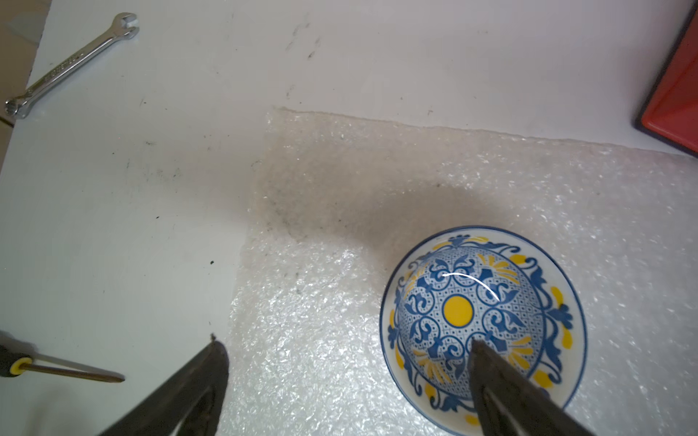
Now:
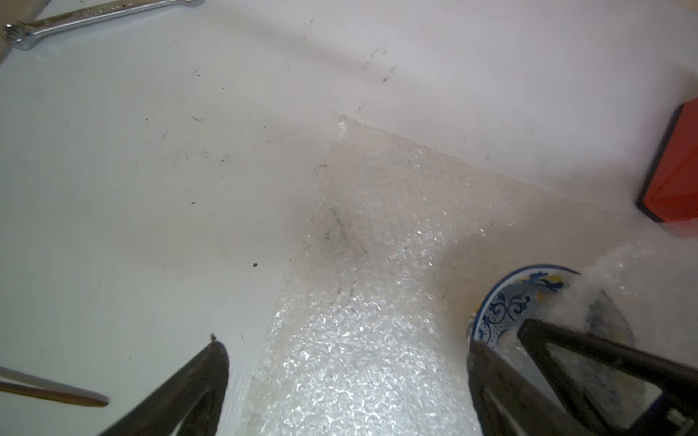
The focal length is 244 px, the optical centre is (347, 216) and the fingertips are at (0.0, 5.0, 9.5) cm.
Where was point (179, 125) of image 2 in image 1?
[137, 152]
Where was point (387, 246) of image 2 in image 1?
[326, 228]
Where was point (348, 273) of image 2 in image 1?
[290, 259]
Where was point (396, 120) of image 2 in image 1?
[325, 97]
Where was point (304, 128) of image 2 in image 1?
[238, 128]
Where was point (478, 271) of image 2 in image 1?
[419, 239]
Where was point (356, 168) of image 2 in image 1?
[288, 157]
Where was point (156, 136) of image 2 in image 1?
[121, 166]
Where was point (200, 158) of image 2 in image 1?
[156, 177]
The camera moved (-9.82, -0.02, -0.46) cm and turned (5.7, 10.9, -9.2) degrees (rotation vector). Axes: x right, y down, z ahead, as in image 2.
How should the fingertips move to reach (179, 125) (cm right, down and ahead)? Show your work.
In image 1: (137, 152)
Lens distortion: small
Corrected for the turn = (137, 152) rotated by (-5.7, -10.9, 9.2) degrees = (63, 125)
Disparity in x = 63 - 179 = -116 px
Pixels from centre = 63 - 347 = -284 px
Depth = (focal length * move right - pixels from centre * move ahead) / disparity = (244 * (-9.82) - (-284) * (-0.46)) / (-116) = (-2396.08 - 130.64) / (-116) = -2526.72 / (-116) = 21.8 cm
Right of the camera: about -15.0 cm
Down from the camera: about -7.7 cm
From the fingertips = (right, down, depth) - fingertips = (-15.0, -7.7, 21.8) - (0.0, 5.0, 9.5) = (-15.0, -12.7, 12.3) cm
Is that point where the fingertips would close? no
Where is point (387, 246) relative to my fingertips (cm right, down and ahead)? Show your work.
In image 1: (326, 228)
Lens distortion: small
Corrected for the turn = (326, 228) rotated by (-5.7, -10.9, 9.2) degrees = (274, 246)
Disparity in x = 274 - 387 = -113 px
Pixels from centre = 274 - 347 = -73 px
Depth = (focal length * move right - pixels from centre * move ahead) / disparity = (244 * (-9.82) - (-73) * (-0.46)) / (-113) = (-2396.08 - 33.58) / (-113) = -2429.66 / (-113) = 21.5 cm
Right of the camera = (x - centre x) * depth / focal length = (387 - 347) * 21.5 / 244 = 3.5 cm
Down from the camera = (y - centre y) * depth / focal length = (246 - 216) * 21.5 / 244 = 2.6 cm
From the fingertips = (right, down, depth) - fingertips = (3.5, 2.6, 21.5) - (0.0, 5.0, 9.5) = (3.5, -2.4, 12.0) cm
Is that point where the fingertips would close? no
